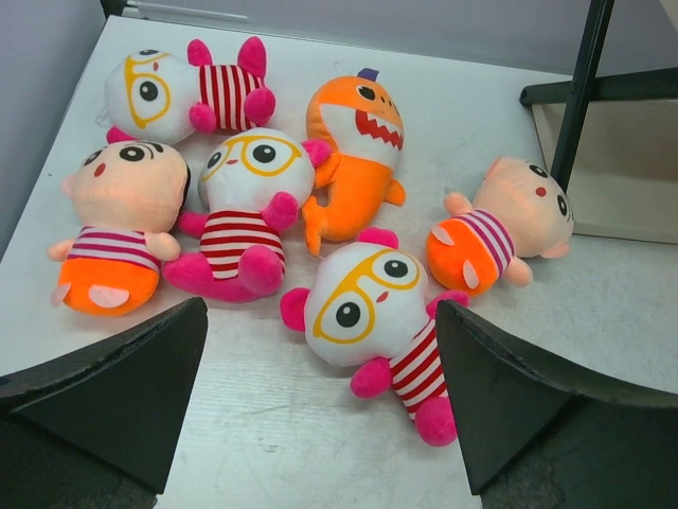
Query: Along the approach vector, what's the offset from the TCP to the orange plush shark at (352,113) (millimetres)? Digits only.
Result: 314
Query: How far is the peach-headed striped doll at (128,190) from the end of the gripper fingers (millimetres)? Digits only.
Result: 287
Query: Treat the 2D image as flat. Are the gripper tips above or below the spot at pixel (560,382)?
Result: above
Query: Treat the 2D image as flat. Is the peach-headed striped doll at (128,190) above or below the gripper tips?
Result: above
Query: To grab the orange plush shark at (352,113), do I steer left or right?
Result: right
